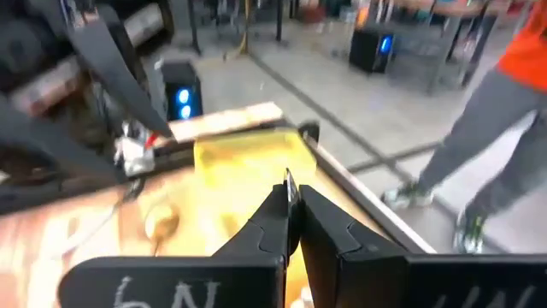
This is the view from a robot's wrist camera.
Quick one: the point at x=428, y=28 nearer the lens than the point at x=295, y=16?
Options: Yes | No
Answer: Yes
What is the direct line distance between the point at x=321, y=174 and the point at x=438, y=90?
Options: 6.4 meters | 13.2 meters | 3.1 meters
Answer: 3.1 meters
How much further away from here is the point at x=470, y=61 than the point at x=534, y=99?
Options: 4.6 meters | 6.9 meters | 2.0 meters | 3.0 meters
Answer: 2.0 meters
